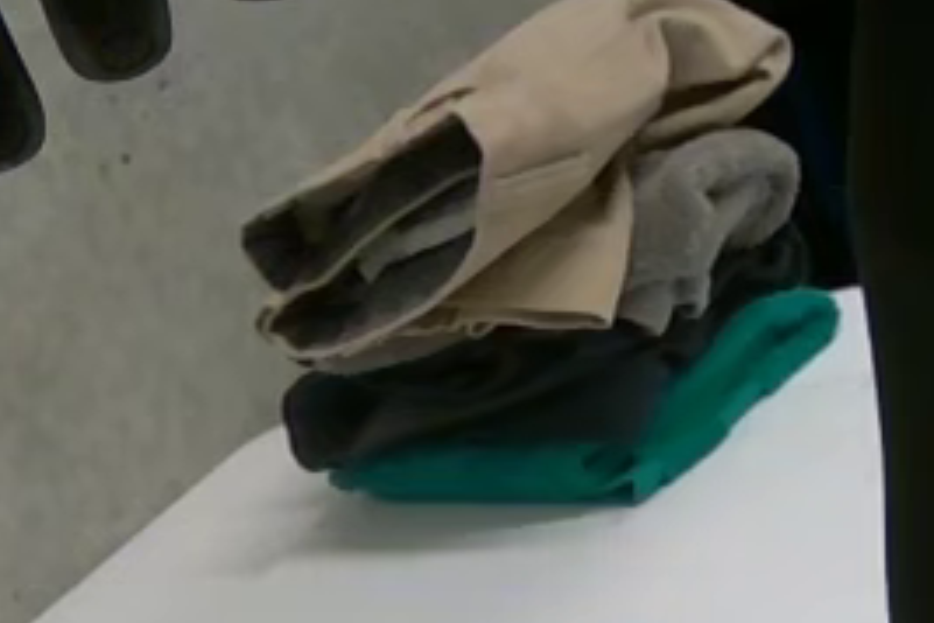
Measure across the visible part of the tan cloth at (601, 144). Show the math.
Physical size: about 25.4 cm
Edges: (308, 360), (765, 25)
Size in pixels = sqrt((765 - 308)^2 + (360 - 25)^2) = 567 px
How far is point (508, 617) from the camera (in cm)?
56.2
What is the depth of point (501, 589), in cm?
58.5
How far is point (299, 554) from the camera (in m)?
0.721
